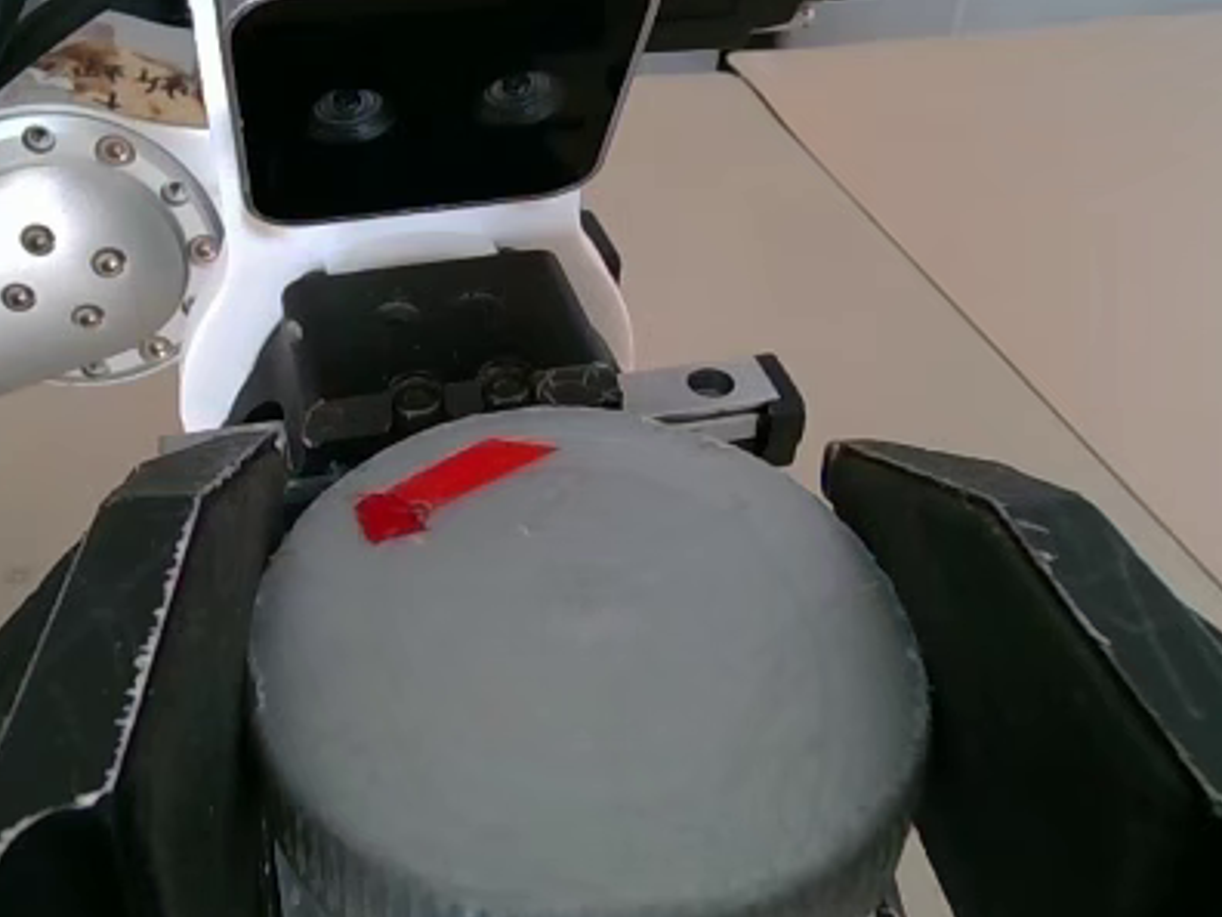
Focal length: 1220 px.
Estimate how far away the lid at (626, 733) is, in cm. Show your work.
Actual size ≈ 4.3 cm
Endpoints: (251, 634), (913, 810)
Size in the image = √((913 − 251)² + (810 − 634)²) = 685 px
Distance = focal length × actual size / size in the image = 1220 × 4.3 / 685 = 7.7 cm
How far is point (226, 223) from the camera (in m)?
0.145
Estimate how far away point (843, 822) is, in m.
0.071
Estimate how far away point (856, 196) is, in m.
0.532
